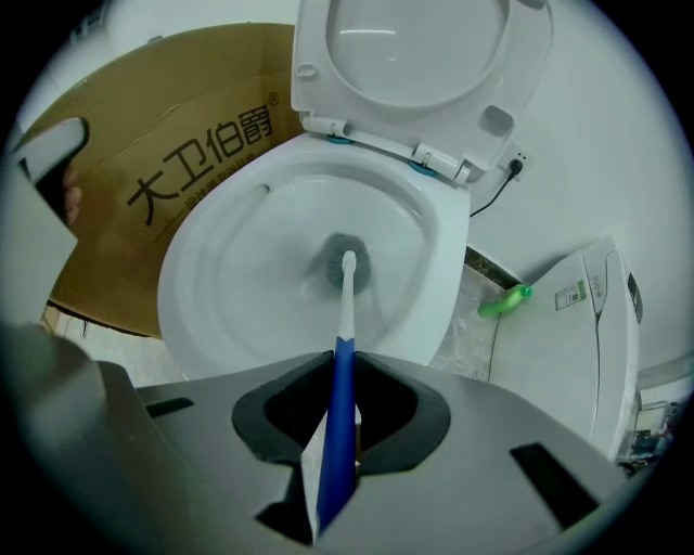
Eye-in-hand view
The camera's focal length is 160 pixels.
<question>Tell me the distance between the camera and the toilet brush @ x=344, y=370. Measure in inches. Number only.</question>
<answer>3.9</answer>
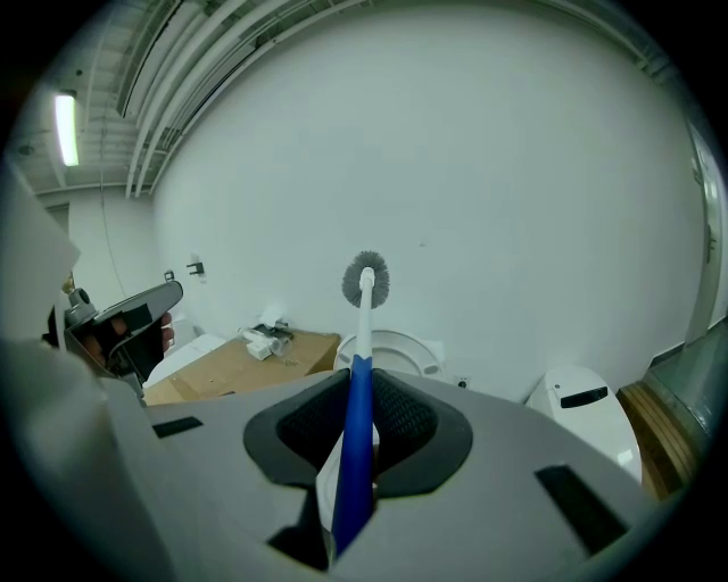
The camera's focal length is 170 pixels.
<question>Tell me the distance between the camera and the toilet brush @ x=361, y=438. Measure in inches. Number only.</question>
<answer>3.0</answer>
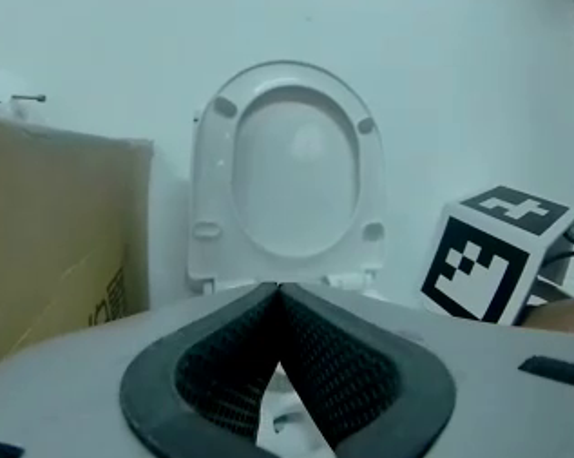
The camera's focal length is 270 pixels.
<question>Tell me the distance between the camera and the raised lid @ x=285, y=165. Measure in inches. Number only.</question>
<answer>17.6</answer>
